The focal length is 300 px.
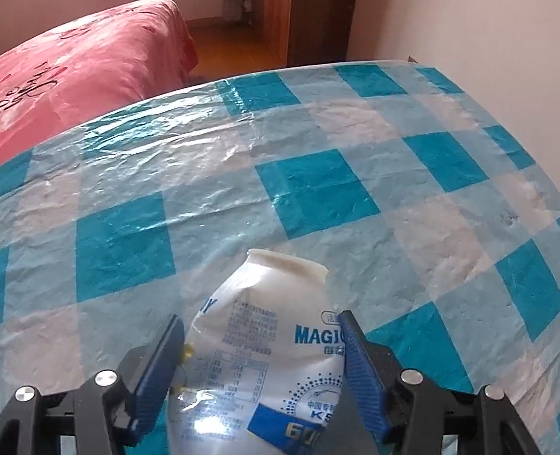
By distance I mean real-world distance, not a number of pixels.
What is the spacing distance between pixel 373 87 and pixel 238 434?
27.9 cm

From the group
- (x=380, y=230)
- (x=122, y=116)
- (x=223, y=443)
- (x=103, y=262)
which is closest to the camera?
(x=223, y=443)

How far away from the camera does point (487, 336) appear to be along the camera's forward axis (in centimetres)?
12.3

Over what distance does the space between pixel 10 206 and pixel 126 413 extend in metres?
0.20

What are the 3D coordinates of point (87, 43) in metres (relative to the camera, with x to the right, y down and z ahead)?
(-0.524, -0.528, 0.591)

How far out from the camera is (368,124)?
0.697ft

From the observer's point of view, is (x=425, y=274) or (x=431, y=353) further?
(x=425, y=274)

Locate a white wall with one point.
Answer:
(532,22)

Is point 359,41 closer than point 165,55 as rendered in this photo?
No

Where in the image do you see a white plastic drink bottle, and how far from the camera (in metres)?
[264,363], 0.095 metres

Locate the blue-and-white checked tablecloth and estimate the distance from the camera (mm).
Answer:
(313,178), 176 mm

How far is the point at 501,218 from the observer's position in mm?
170

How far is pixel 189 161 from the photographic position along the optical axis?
179 millimetres

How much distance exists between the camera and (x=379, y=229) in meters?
0.16

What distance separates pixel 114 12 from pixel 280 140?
123.6 cm

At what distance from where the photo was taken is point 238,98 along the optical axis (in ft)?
0.73

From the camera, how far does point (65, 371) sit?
0.10 metres

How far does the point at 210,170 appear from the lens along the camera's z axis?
0.575 ft

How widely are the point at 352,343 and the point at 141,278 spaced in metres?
0.10

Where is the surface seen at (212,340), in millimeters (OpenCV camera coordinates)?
(-24, 41, 100)

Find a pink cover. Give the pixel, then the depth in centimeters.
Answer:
(44, 85), 44.2 centimeters
